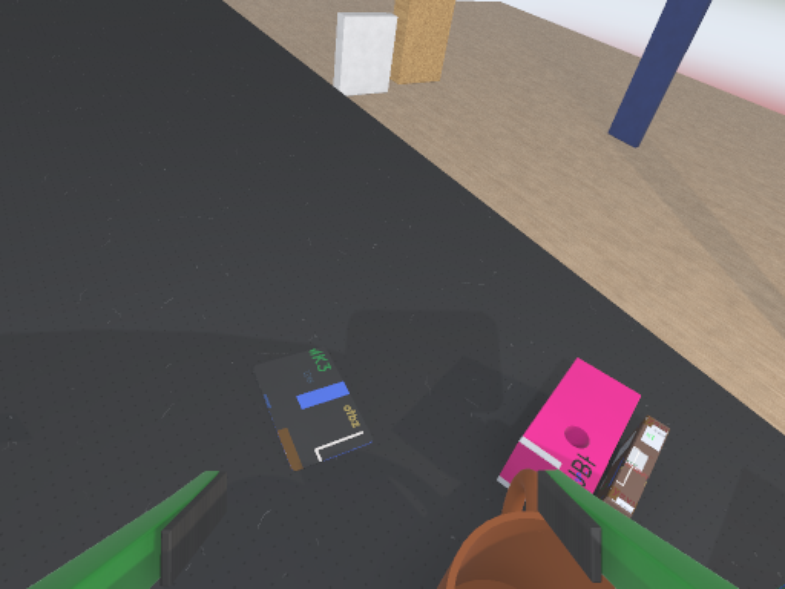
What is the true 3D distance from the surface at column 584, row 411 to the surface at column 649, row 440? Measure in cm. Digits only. 4.4
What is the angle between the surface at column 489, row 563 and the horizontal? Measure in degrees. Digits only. 90
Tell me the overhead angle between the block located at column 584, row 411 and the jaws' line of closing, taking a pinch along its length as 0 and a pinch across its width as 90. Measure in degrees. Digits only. 51
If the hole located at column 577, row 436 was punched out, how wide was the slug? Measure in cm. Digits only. 1.5
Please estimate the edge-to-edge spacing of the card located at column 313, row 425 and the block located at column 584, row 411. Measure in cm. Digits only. 8.1
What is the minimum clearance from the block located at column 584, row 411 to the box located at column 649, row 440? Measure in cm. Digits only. 0.8
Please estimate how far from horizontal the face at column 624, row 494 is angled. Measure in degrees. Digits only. 0
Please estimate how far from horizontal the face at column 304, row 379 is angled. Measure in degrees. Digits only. 0
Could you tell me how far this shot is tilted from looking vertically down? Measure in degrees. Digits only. 49
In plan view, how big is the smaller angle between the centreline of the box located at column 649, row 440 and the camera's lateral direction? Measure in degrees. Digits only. 50
